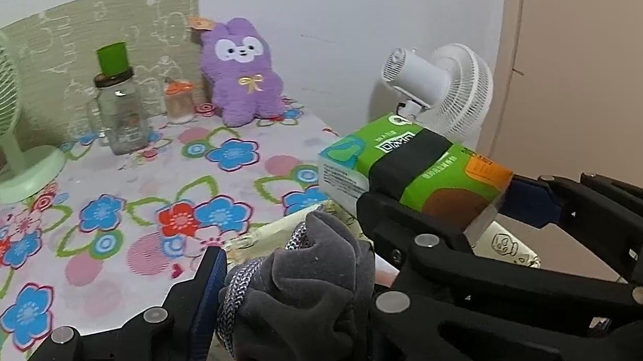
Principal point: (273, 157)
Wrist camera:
In the camera's frame, with x right, y down, z forward, what is the (x, y, z) position of the purple plush bunny in metres?
Answer:
(-0.065, -0.179, 0.550)
Estimate the offset from the camera to the small orange-lidded jar in metres, expressed along x right, y down, z forward.
Answer:
(-0.184, -0.134, 0.568)
